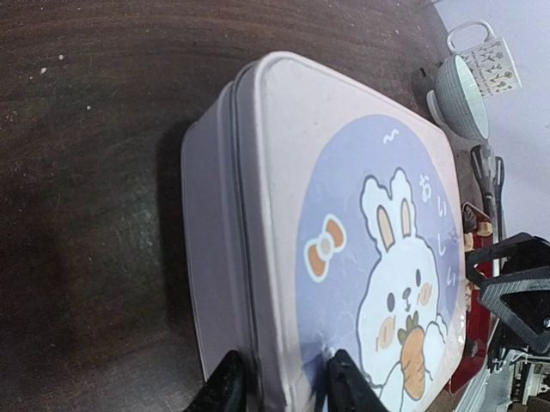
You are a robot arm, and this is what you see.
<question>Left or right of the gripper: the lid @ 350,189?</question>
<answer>right</answer>
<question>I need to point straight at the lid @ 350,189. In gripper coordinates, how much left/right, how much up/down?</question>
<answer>right 0.9 inches, up 2.0 inches</answer>
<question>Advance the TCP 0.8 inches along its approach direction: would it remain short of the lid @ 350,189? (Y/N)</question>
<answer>Y</answer>
